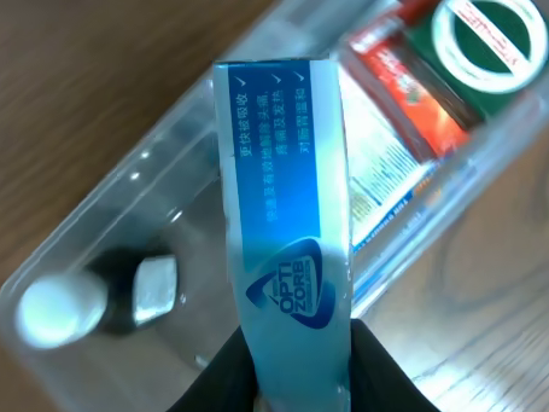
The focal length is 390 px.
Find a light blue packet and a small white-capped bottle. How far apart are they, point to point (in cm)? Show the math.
Light blue packet: pixel (285, 213), depth ≈ 6.9 cm
Small white-capped bottle: pixel (62, 309), depth ≈ 16.8 cm
Gap in the image plane ≈ 10.8 cm
Depth gap = 16.8 − 6.9 = 9.9 cm
Total distance = √(gap in the image plane² + depth gap²) = √(10.8² + 9.9²) = 14.7 cm
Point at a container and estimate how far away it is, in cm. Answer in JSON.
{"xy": [86, 213], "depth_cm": 20.1}
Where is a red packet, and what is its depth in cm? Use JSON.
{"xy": [406, 86], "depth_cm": 22.4}
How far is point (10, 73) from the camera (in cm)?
30.7
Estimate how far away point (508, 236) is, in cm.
27.5
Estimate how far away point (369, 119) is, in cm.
24.1
